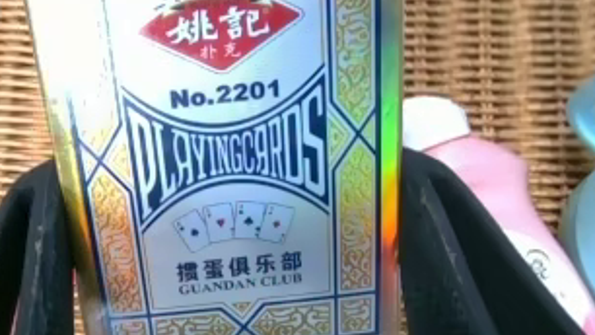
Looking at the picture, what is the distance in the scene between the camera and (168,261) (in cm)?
10.9

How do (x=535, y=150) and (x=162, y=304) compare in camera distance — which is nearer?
(x=162, y=304)

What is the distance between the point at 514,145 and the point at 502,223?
0.051 meters

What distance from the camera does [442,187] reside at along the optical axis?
0.373 feet

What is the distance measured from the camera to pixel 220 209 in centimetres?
10.8

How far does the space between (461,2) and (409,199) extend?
0.198 metres

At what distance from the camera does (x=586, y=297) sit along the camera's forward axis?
240 mm

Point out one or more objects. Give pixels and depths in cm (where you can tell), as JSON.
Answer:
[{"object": "pink bottle", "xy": [522, 238]}, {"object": "card box", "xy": [228, 102], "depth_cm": 10.2}]

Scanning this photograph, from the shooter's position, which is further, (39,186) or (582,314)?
(582,314)

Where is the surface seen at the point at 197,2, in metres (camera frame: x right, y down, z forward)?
(-0.015, -0.025, 0.096)

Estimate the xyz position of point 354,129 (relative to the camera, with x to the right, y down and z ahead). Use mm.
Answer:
(9, -6, 107)

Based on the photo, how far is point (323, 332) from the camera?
0.120 metres

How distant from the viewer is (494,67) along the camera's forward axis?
0.935 ft

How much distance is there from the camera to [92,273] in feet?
0.354

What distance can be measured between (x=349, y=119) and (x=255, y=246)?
27mm

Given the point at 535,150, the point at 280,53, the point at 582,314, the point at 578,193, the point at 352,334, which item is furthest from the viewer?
the point at 535,150

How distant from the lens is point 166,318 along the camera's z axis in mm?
113
